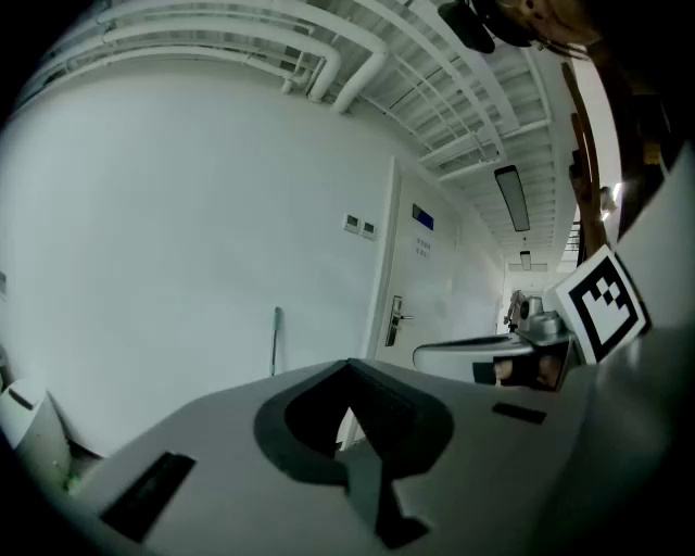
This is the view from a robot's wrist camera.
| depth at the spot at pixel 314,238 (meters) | 0.766 |
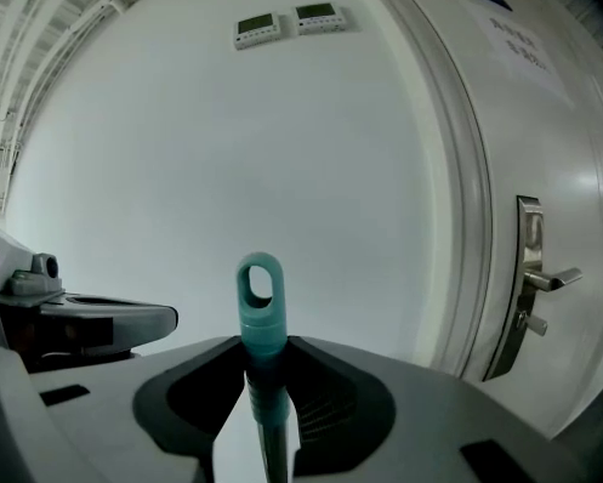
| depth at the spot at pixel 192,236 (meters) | 0.270 |
